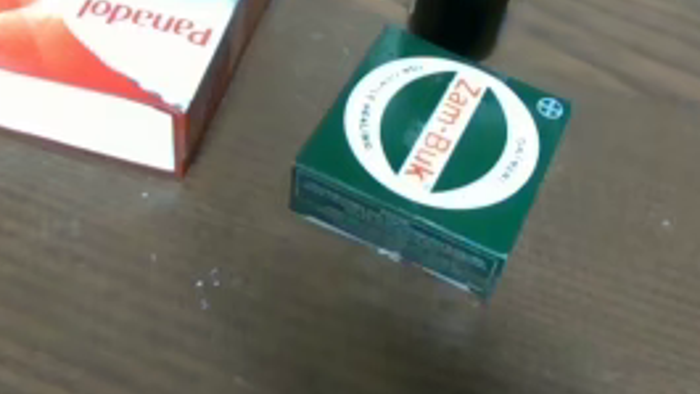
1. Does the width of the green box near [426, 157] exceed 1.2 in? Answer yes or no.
Yes
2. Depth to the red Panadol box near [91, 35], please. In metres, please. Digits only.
0.234
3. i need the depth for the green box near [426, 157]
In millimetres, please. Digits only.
236
